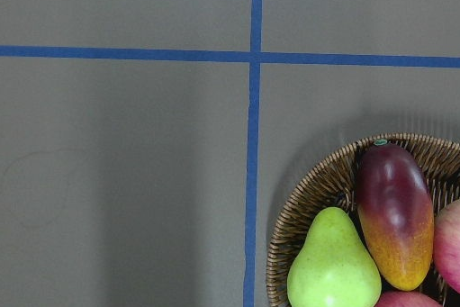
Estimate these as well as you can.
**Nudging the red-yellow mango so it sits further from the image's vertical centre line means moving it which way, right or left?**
right

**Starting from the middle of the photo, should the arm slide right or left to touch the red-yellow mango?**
right

